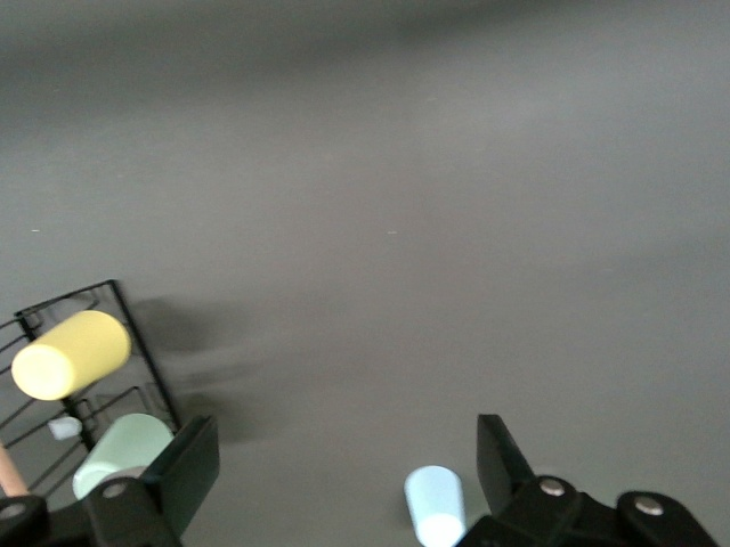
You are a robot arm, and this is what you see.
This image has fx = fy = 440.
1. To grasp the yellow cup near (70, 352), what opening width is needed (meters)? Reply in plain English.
To fit around the yellow cup near (70, 352), the fingers should spread 0.068m.
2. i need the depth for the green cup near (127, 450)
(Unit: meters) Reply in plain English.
Relative to the camera, the green cup near (127, 450) sits at a depth of 0.462m.
